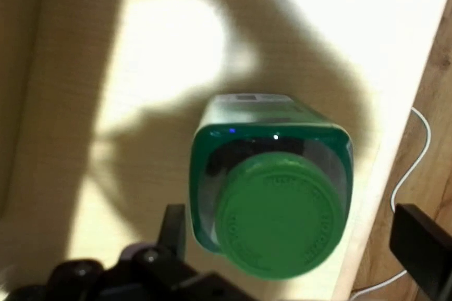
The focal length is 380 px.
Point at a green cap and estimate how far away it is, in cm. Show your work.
Pixel: (280, 220)
Edge pixels: (215, 215), (343, 215)
Size in the image = 343 - 215 = 128 px
Real size ≈ 5.6 cm
Distance = focal length × real size / size in the image = 380 × 5.6 / 128 = 16.6 cm
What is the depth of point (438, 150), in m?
1.21
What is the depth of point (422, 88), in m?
1.15
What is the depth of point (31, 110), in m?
0.34
